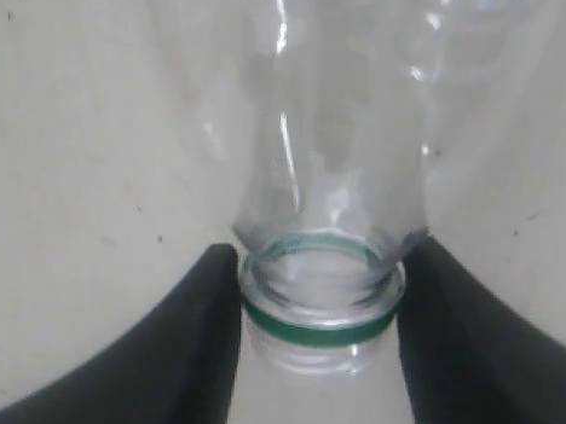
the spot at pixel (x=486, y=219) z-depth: 126 millimeters
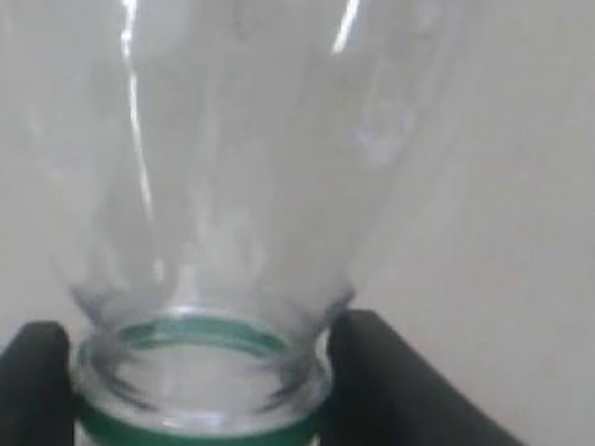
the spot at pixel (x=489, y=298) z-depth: 177 millimeters
